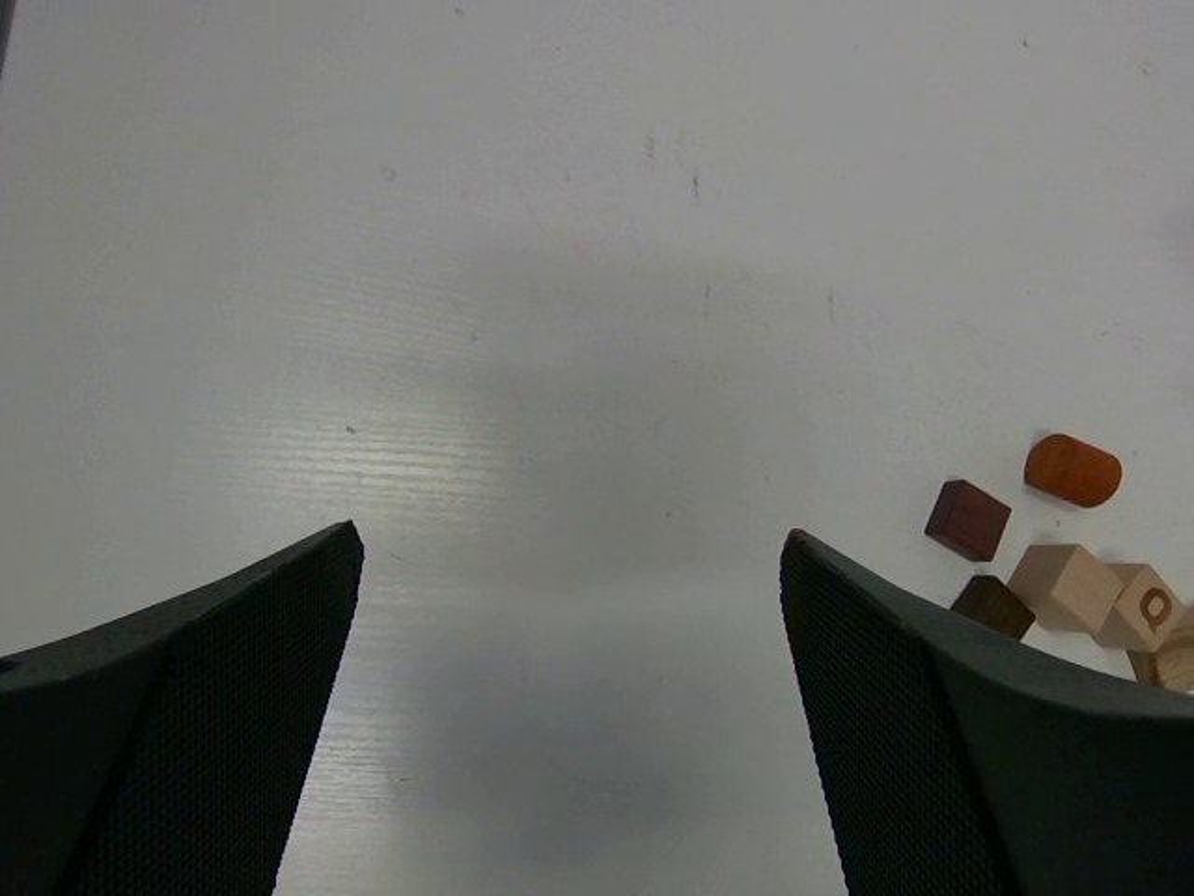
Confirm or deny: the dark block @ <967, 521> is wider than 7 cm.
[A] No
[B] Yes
A
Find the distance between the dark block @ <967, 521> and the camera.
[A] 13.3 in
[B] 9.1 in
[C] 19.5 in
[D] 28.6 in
A
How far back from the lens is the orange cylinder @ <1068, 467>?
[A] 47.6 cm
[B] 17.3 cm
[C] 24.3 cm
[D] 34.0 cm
D
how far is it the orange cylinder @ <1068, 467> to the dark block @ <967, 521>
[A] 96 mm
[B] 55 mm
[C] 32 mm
B
